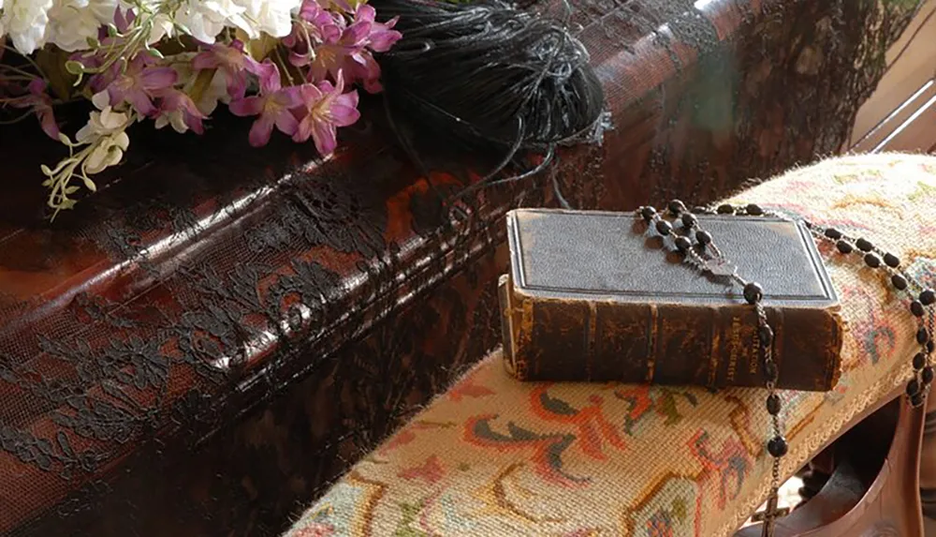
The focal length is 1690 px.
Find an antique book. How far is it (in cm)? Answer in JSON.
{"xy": [662, 302], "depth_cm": 75.9}
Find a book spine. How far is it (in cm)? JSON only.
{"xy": [665, 344], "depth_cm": 76.4}
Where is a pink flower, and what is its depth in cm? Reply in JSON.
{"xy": [326, 112], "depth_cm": 95.3}
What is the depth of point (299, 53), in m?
0.958
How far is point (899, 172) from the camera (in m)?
0.927
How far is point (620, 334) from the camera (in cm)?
76.0
